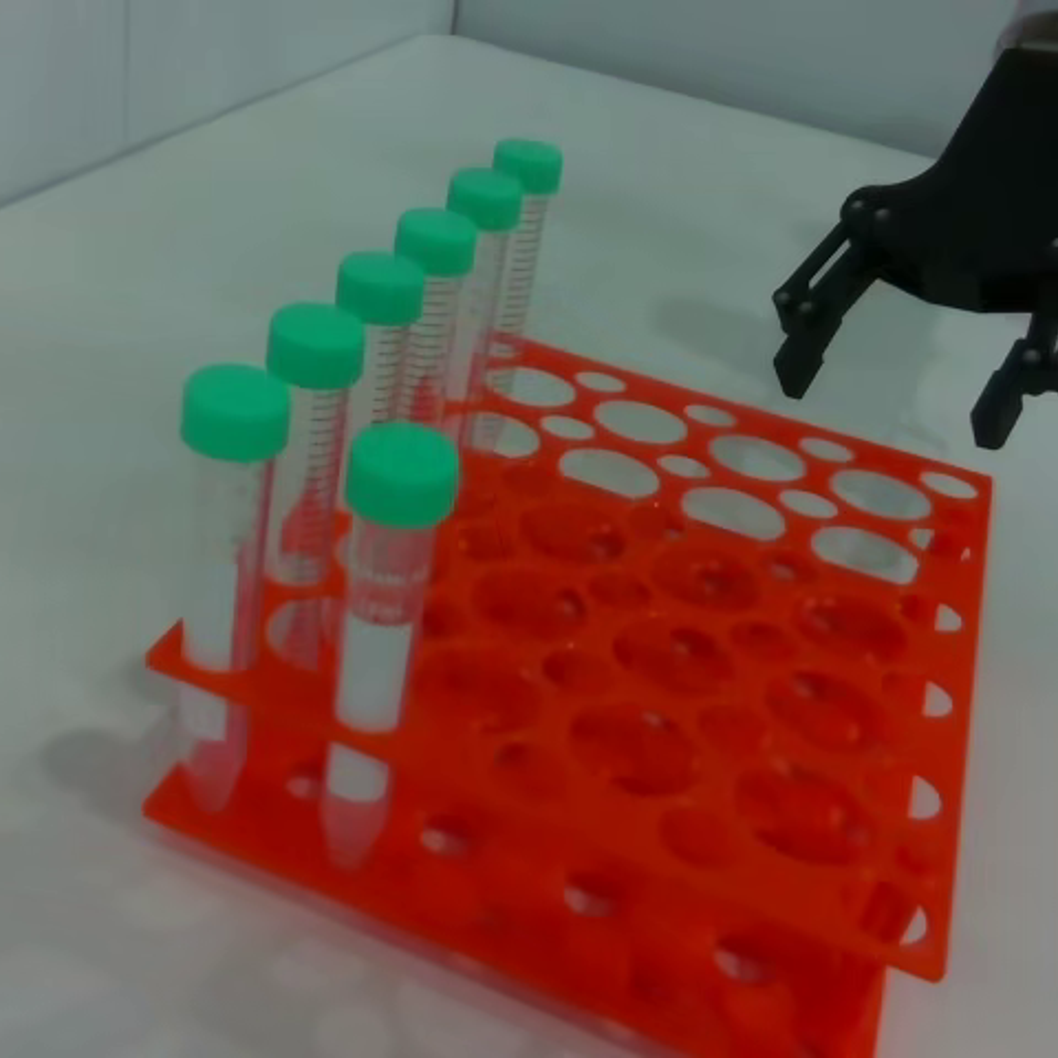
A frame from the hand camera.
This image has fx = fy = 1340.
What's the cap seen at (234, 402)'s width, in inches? 0.8
